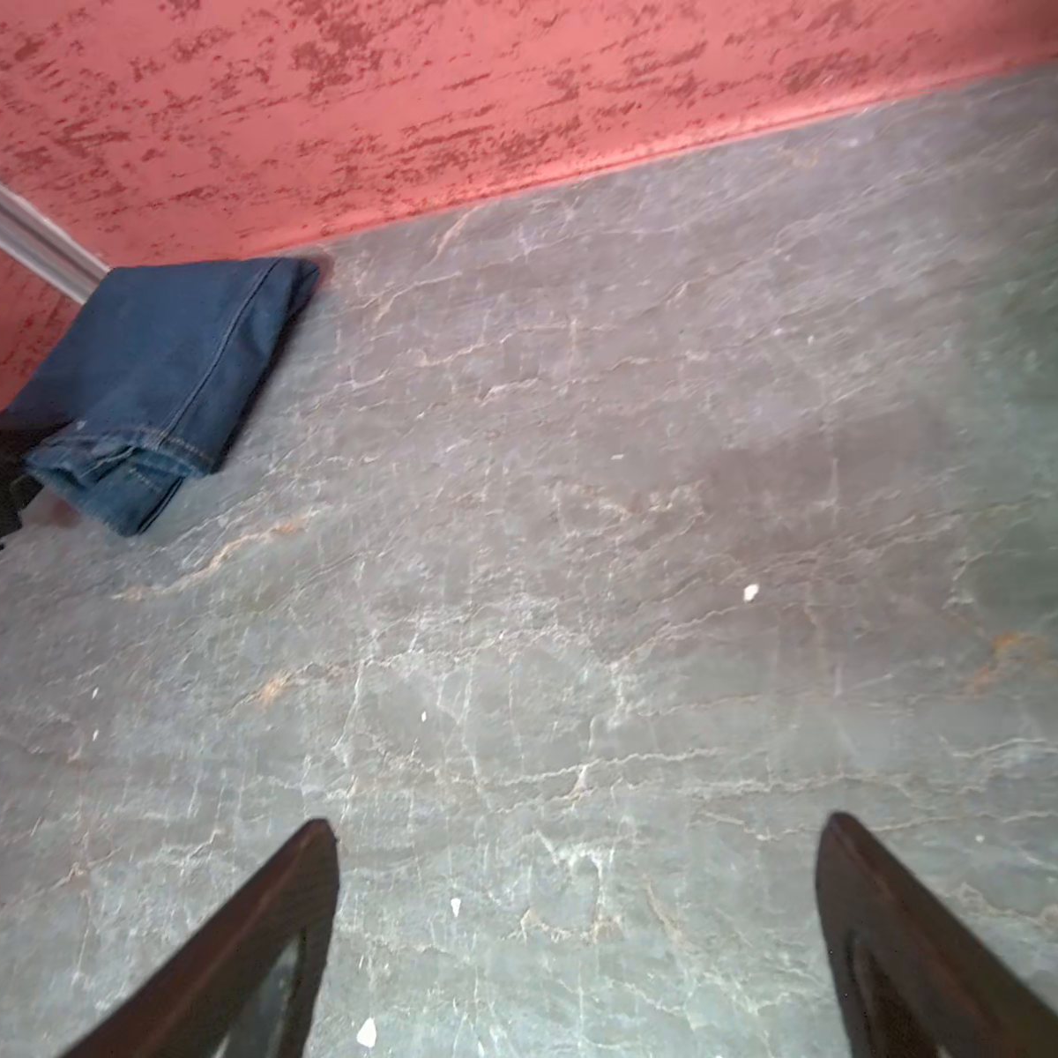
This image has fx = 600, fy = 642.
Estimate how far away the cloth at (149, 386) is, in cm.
43.1
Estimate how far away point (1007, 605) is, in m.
0.227
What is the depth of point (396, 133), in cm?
44.7
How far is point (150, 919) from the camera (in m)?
0.313
